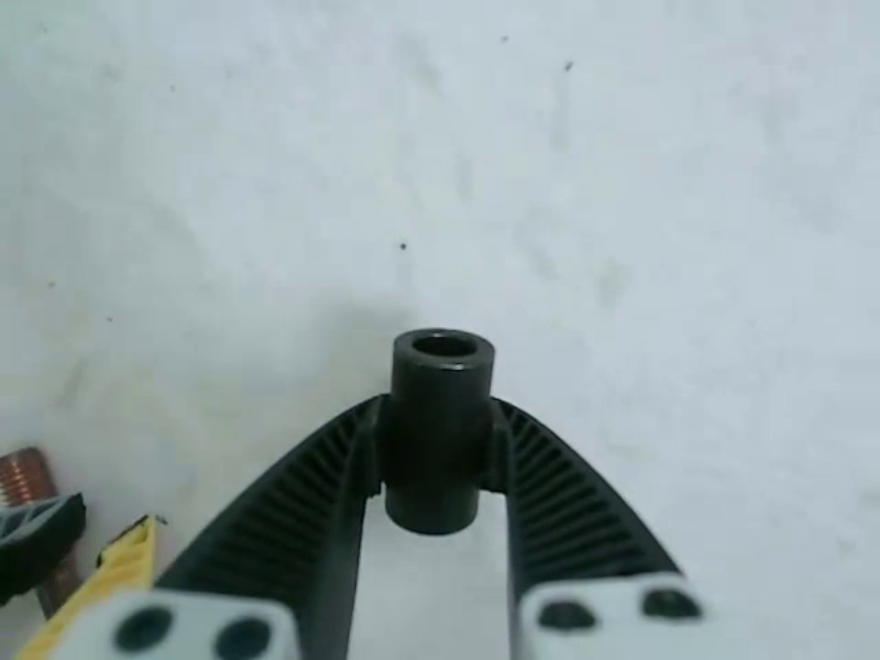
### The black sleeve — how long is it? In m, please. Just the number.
0.041

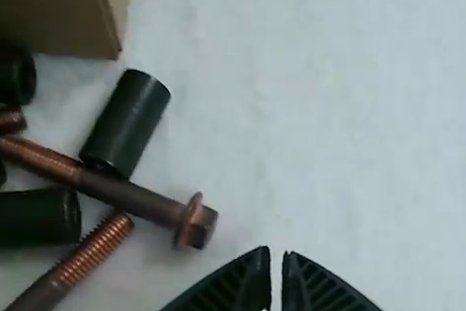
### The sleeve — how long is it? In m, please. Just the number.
0.034

